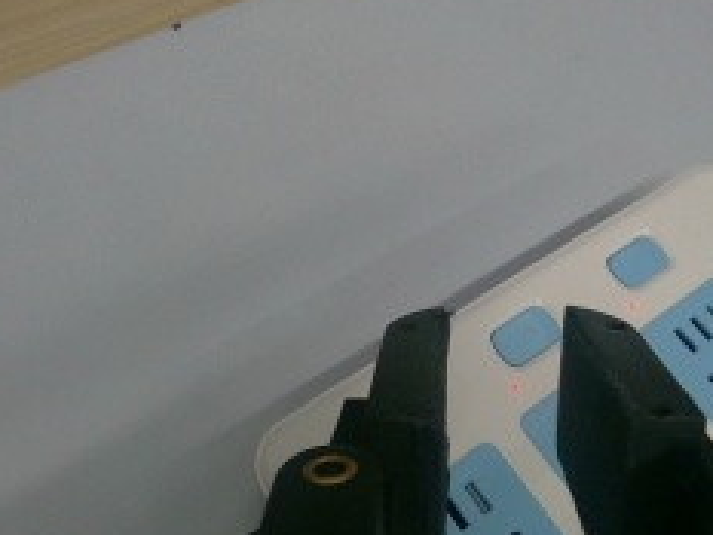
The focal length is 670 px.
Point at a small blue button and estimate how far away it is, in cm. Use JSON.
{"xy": [527, 334], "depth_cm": 17.1}
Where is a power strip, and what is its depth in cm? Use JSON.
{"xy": [690, 267], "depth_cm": 18.7}
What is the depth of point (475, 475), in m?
0.153
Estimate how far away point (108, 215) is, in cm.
20.3
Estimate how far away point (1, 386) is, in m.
0.177
